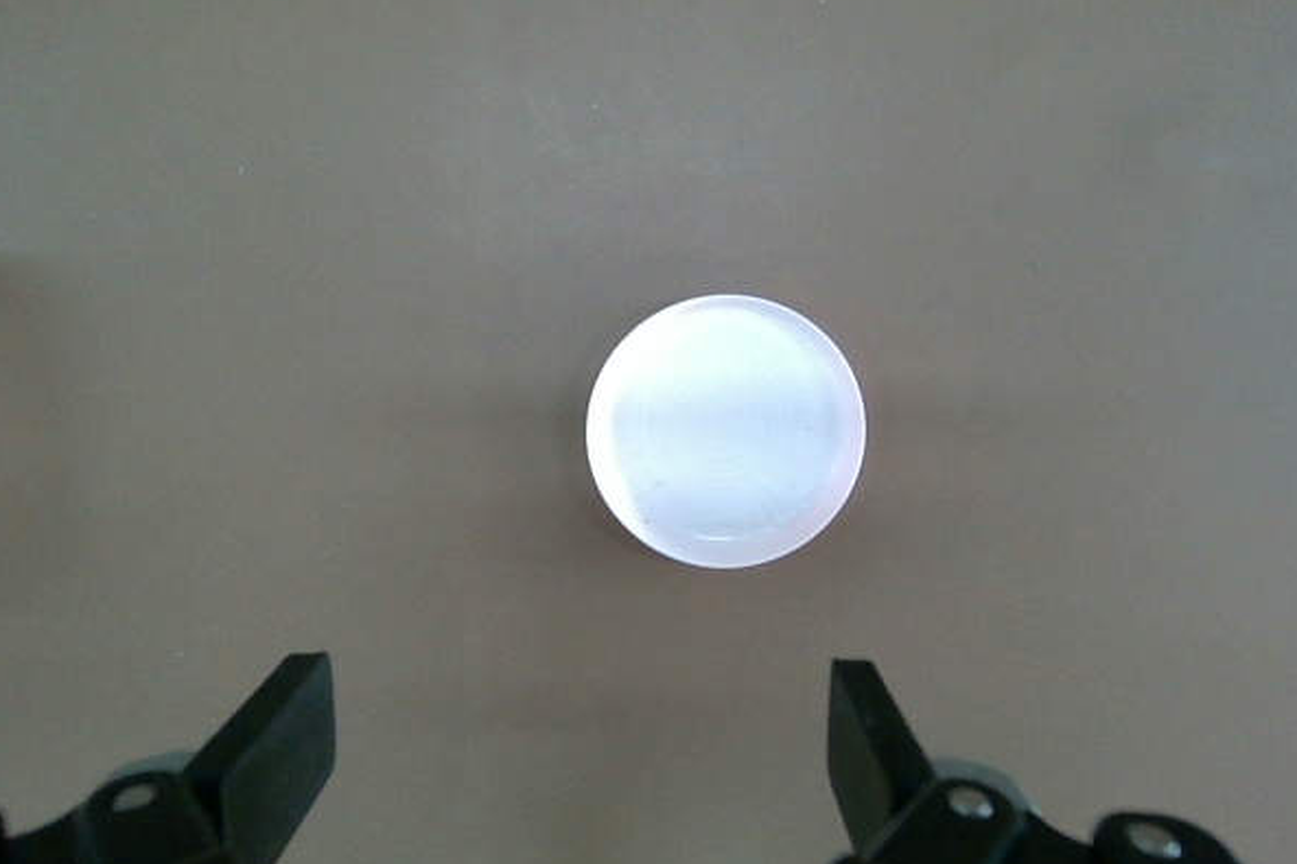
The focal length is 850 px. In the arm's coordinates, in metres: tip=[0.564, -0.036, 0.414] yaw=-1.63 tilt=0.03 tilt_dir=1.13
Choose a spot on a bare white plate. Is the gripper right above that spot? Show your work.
Bare white plate: pixel (729, 421)
Spot straight below the gripper: (640, 395)
Offset right in the picture ≈ 0.060 m
Offset up in the picture ≈ -0.018 m
Picture right, in the arm's axes = (cos(yaw), sin(yaw)) = (cos(-1.63), sin(-1.63)) = (-0.059, -0.998)
Picture up, in the arm's axes = (-sin(yaw), cos(yaw)) = (0.998, -0.059)
Move = offset right × picture right + offset up × picture up = 0.060 × (-0.059, -0.998) + (-0.018) × (0.998, -0.059) = (-0.022, -0.059) m
New position = tip + move = (0.564, -0.036) + (-0.022, -0.059) = (0.542, -0.095) m
Length of the move = √((-0.022)² + (-0.059)²) = 0.063 m
Lined up (within 0.02 m)? 0.063 ≥ 0.02, so no
